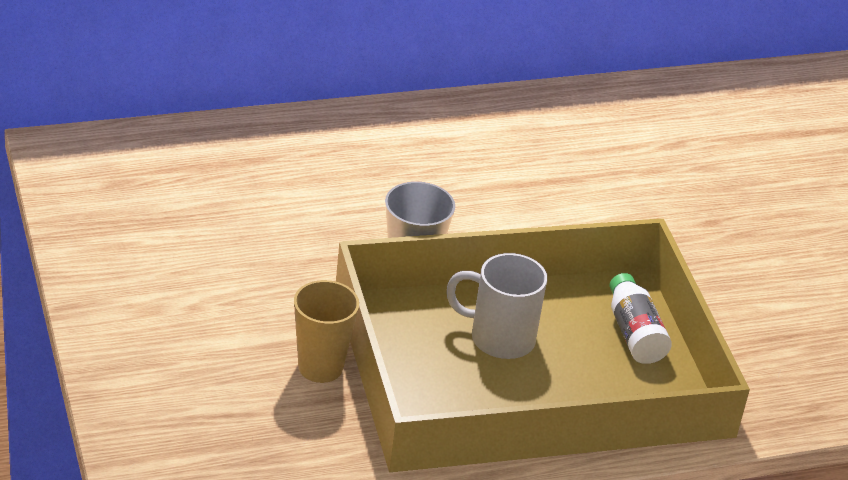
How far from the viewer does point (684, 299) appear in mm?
2348

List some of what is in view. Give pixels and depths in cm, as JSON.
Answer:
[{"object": "bottle", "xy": [639, 320], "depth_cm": 230.8}]

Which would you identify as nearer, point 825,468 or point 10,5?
point 10,5

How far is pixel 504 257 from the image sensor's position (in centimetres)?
229.9

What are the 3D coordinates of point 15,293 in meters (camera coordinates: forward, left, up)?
(2.726, 0.556, -0.073)

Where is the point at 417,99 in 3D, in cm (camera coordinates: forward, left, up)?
(268.9, 0.9, 18.9)

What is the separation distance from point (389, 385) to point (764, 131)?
813 mm

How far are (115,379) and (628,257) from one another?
2.111 ft

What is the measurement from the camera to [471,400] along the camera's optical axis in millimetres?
2243

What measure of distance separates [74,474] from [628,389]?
3.418ft

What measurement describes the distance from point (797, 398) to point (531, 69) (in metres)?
0.67

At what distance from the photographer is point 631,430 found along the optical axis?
2195mm

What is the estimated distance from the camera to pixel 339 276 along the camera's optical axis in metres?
2.34

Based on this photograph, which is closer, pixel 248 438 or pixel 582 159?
pixel 248 438

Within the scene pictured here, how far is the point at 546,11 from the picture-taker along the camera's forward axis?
2.68 m

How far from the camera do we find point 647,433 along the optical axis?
220.4 centimetres

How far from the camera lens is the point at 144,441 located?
214.8 cm

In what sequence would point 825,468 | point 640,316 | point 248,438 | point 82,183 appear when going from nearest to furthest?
point 248,438 → point 640,316 → point 82,183 → point 825,468
